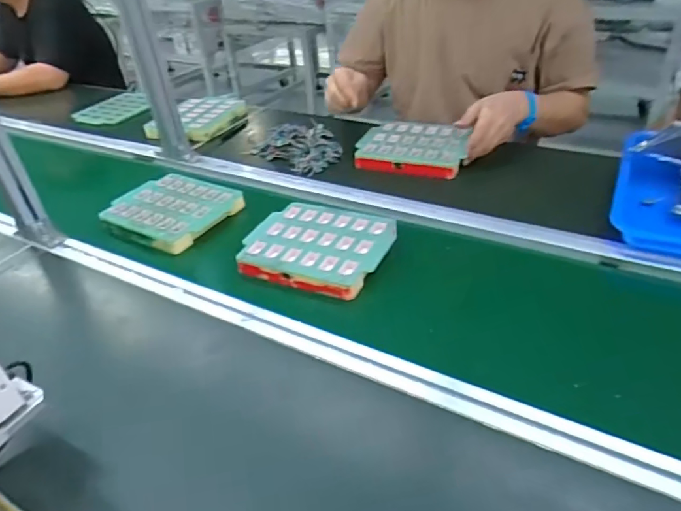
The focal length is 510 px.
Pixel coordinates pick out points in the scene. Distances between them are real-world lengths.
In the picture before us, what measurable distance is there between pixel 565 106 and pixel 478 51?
0.227 m

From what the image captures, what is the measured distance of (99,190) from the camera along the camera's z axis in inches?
67.96

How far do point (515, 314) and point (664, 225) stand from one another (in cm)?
25.7

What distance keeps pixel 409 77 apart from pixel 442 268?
616 mm

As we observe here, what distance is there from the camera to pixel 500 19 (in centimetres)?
107.7

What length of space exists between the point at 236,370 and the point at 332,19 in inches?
97.51

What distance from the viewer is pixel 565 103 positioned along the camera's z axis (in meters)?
1.115

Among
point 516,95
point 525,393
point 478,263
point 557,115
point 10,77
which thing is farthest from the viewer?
point 10,77

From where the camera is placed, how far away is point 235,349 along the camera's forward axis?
25.66 inches

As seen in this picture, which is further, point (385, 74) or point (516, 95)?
point (385, 74)

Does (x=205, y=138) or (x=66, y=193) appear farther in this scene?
(x=66, y=193)

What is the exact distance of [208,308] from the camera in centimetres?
71.0

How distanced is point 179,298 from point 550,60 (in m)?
0.919

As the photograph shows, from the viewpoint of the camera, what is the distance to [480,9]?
1083 mm

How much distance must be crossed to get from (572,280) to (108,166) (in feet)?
5.329

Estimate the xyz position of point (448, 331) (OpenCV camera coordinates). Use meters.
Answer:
(0.178, 0.126, 0.844)

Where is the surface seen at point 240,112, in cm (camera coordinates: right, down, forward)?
(-25.6, -36.8, 131.0)

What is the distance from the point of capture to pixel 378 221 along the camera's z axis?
832 mm

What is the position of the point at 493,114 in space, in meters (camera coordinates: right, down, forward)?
(0.293, -0.270, 0.980)

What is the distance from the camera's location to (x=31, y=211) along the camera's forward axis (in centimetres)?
87.3

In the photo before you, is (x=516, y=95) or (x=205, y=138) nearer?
(x=516, y=95)

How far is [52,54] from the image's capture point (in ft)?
6.197

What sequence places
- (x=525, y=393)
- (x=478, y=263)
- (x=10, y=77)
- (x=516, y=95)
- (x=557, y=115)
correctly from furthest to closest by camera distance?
(x=10, y=77) → (x=557, y=115) → (x=516, y=95) → (x=525, y=393) → (x=478, y=263)
